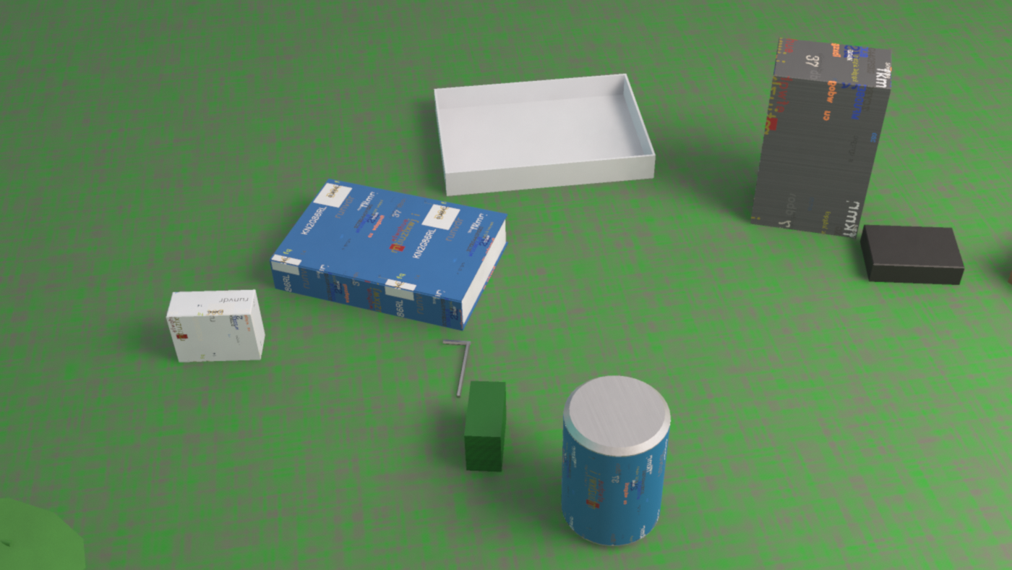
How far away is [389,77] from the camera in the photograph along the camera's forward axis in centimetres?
134.5

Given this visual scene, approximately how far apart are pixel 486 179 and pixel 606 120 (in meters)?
0.174

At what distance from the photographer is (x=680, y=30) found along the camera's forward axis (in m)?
1.409

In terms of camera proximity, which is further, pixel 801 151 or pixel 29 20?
pixel 29 20

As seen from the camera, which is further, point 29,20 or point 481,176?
point 29,20

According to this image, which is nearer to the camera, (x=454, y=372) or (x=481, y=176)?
(x=454, y=372)

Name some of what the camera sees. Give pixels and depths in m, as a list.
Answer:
- book [392, 253]: 1.064 m

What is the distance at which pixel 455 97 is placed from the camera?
1.282 m

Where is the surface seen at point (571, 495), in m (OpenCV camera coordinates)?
(0.047, 0.151, 0.853)

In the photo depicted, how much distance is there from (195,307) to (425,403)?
208 millimetres

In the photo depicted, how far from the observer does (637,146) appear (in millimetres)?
1233

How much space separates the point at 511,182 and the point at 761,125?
0.286 meters

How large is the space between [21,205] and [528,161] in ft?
1.668

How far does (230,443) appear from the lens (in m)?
0.949

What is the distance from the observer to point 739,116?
1275 millimetres

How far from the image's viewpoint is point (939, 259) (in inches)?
41.95

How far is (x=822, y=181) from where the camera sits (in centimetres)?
108.8

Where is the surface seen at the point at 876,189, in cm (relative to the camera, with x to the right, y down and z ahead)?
(36.7, -9.5, 117.8)
